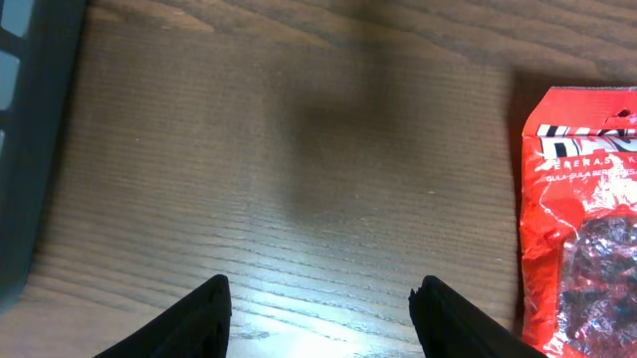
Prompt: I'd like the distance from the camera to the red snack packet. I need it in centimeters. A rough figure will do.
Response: 17

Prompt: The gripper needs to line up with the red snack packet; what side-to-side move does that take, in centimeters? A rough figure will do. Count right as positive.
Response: +14

